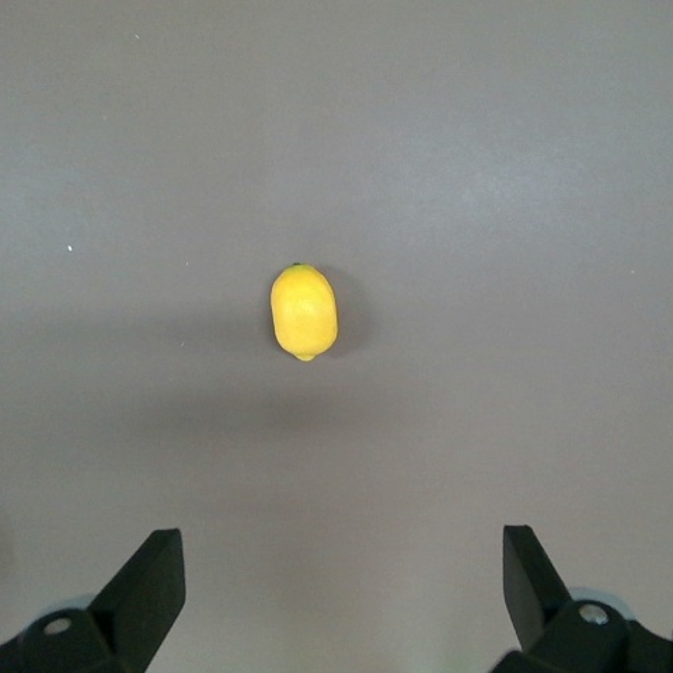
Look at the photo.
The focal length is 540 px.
Going 70 centimetres along the direction the fingers point: short of the lemon at 302,300 still?
Answer: nope
In this camera frame, is the lemon at 302,300 above or below where the gripper is pointing, i.e. should it move up or down? Tell me briefly.
Answer: Up, as the camera sees it.
What's the sideways correction so the jaws line up with the lemon at 302,300? A rough figure will do. Tell me briefly.
Answer: Something like 6 centimetres to the left.
